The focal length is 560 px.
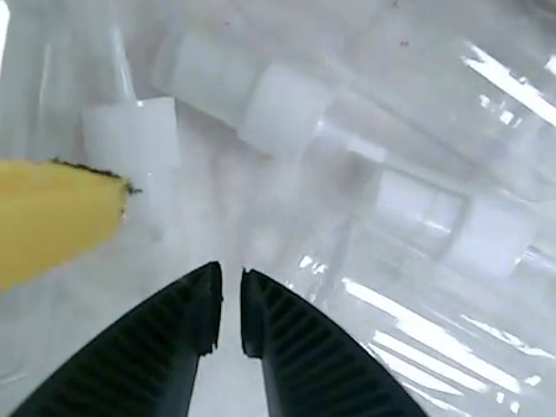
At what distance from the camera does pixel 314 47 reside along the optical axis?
0.161m

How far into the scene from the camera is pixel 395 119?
167 mm

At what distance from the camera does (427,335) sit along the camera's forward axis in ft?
0.580

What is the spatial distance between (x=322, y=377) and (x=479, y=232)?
3.29 inches

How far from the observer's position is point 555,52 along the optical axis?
0.561ft

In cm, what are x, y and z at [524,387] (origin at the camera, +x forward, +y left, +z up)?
(18.1, -7.9, -5.7)

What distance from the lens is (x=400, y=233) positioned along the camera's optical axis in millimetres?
167

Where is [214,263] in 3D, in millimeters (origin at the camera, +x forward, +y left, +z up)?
(140, 16, -14)

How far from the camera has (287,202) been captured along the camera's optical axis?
0.166 meters

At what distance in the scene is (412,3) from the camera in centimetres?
16.5

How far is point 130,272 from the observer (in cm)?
16.2

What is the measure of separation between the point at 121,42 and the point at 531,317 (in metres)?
0.149

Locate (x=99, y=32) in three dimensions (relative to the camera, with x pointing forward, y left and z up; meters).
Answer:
(0.152, 0.048, 0.048)

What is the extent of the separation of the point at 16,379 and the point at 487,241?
0.146m

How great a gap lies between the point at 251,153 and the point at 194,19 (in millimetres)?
40

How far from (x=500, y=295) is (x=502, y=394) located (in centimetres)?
3.2

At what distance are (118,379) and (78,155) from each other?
77 mm

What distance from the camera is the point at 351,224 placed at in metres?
0.169
